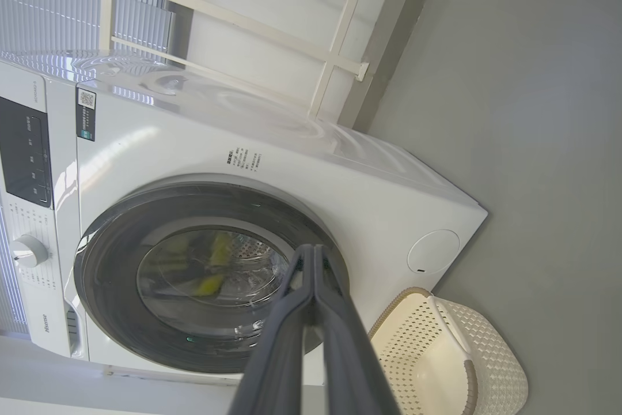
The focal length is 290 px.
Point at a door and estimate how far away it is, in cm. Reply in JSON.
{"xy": [109, 271], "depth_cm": 44.8}
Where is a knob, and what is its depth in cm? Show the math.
Pixel: (29, 250)
Opposite edges: (20, 237), (36, 265)
Size in pixels = √((36 − 20)² + (265 − 237)²) = 32 px
True size ≈ 5.2 cm
Depth = focal length × true size / size in pixels = 290 × 5.2 / 32 = 47.1 cm
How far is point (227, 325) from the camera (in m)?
0.602
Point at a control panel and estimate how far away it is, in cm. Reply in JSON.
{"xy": [23, 150], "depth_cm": 37.7}
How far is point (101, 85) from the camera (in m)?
0.369
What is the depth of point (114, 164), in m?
0.393
